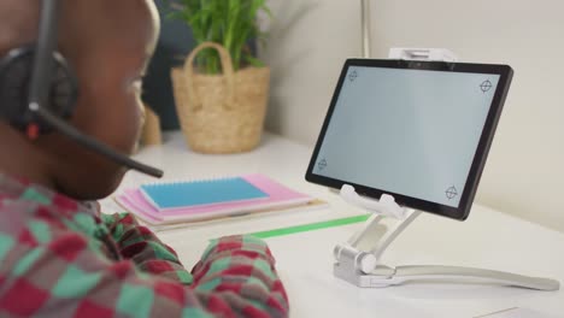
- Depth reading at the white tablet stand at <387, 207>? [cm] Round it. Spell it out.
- one hundred twenty-five centimetres
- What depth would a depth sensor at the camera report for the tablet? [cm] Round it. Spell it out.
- one hundred twenty-seven centimetres
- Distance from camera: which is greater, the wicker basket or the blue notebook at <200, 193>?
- the wicker basket
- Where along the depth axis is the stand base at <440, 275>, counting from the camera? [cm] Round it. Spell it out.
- one hundred twenty-five centimetres
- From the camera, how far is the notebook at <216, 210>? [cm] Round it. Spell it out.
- one hundred fifty centimetres
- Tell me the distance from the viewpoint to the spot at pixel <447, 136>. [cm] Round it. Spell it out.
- one hundred twenty-four centimetres
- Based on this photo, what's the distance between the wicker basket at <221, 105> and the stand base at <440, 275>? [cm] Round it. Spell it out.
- eighty centimetres
